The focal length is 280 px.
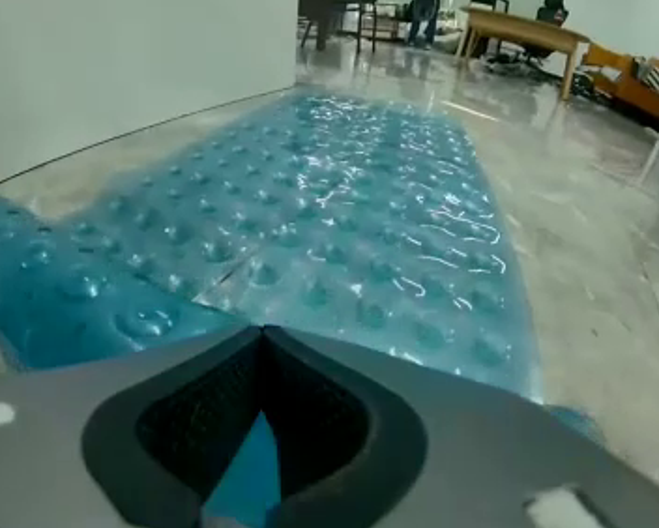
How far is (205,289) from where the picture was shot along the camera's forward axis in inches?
7.53

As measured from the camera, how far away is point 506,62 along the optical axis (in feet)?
6.595

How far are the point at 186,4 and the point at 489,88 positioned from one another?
1310mm

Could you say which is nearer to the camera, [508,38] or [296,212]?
[296,212]

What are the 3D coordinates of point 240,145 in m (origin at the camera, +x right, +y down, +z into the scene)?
(-0.122, -0.164, 0.358)

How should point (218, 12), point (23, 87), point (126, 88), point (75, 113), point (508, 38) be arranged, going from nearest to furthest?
point (23, 87) → point (75, 113) → point (126, 88) → point (218, 12) → point (508, 38)

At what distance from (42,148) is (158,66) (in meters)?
0.227

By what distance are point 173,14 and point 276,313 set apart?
48.1cm

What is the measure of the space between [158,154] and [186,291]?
24.3 cm

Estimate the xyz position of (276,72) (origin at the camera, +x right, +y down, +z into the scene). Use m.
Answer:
(-0.114, -0.459, 0.575)

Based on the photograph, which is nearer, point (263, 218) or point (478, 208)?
point (263, 218)

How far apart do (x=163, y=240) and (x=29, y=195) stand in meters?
0.211

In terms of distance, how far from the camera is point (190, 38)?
0.344 meters

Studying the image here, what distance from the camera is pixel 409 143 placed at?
0.434 metres

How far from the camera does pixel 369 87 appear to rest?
738mm

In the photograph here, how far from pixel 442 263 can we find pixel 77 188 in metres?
0.389

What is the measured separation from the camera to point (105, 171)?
26.8 cm

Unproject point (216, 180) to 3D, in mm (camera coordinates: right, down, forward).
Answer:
(-124, -90, 287)

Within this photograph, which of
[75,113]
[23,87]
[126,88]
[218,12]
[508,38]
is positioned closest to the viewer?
[23,87]

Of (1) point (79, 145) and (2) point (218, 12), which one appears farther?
(2) point (218, 12)

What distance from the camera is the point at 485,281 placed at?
0.787 feet

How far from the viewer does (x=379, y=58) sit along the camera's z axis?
1.392 metres

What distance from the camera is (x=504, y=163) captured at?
436 mm
